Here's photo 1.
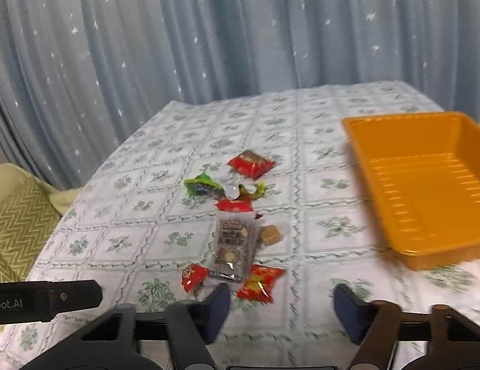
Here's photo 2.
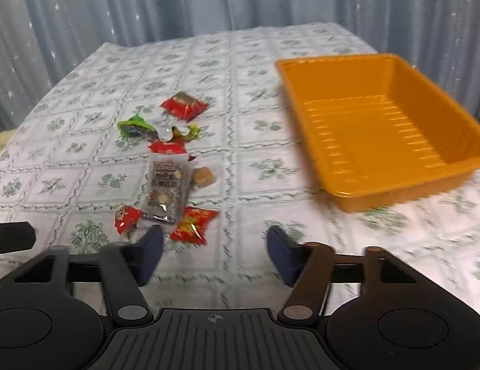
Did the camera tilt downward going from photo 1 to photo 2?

yes

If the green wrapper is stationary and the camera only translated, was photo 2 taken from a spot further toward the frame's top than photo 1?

no

